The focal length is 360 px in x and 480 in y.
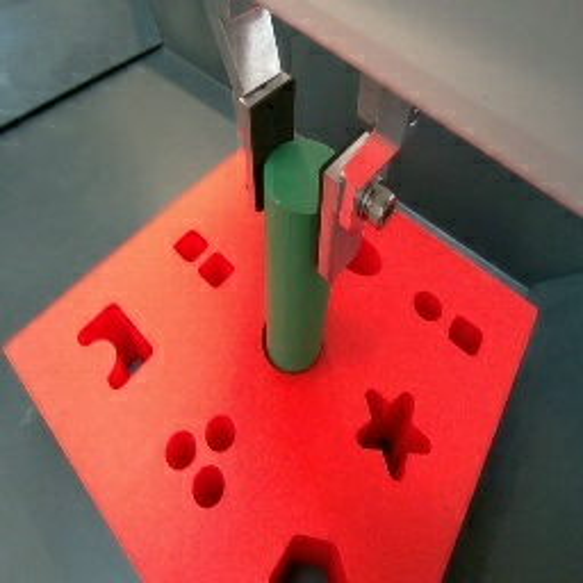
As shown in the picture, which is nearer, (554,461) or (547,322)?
(554,461)

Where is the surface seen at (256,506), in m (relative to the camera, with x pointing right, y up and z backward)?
(-0.013, -0.075, -0.164)

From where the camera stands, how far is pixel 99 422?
0.591ft

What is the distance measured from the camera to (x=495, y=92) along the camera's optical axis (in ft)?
0.204

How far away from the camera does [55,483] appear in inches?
8.40

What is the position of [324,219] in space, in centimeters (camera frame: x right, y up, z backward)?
(1.4, 1.8, -12.2)

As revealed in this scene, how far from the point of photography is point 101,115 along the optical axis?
0.402 m

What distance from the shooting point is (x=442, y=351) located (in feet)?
0.677

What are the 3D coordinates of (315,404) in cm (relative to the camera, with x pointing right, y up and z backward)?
(1.6, -4.5, -18.8)

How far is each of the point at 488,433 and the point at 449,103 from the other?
16.0 cm

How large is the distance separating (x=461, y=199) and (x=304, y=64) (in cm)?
17.7

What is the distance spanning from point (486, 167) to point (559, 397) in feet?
0.459

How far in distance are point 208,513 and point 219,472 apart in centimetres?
1.5

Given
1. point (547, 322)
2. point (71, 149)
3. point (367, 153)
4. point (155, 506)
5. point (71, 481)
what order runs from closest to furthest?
point (367, 153) → point (155, 506) → point (71, 481) → point (547, 322) → point (71, 149)

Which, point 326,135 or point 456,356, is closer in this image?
point 456,356

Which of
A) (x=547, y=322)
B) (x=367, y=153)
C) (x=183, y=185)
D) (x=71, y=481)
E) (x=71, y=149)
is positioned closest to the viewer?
(x=367, y=153)

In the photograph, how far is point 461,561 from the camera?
179 millimetres

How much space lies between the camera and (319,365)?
200mm

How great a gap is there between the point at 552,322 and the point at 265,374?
0.208 m

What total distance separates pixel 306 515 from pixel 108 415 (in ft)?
0.351

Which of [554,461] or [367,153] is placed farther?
[554,461]

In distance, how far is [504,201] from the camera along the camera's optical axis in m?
0.280

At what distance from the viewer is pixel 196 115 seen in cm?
40.7
